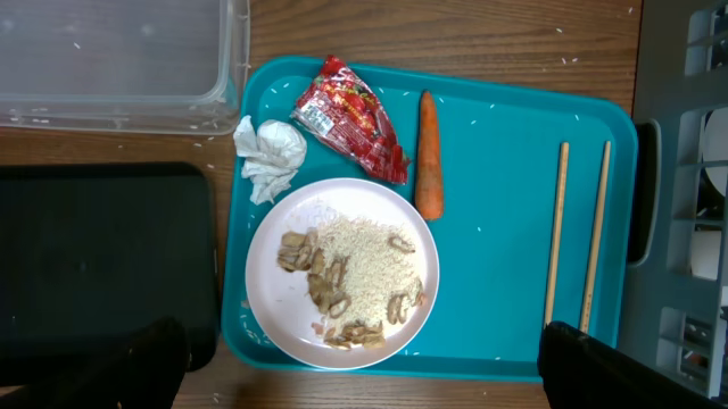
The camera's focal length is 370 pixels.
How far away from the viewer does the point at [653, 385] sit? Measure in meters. 0.06 m
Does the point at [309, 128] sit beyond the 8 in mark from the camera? Yes
